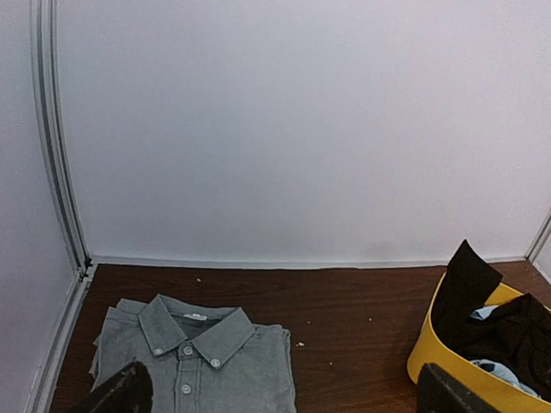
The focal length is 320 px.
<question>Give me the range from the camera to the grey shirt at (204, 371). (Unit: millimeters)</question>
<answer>360mm</answer>
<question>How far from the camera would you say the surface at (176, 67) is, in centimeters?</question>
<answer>43.3cm</answer>
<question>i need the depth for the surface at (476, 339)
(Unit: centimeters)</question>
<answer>40.5cm</answer>
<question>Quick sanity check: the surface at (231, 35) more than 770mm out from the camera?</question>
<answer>no</answer>
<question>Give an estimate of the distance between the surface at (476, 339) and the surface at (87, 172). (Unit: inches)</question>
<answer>27.6in</answer>
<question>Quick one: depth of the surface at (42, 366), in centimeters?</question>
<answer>35.7cm</answer>
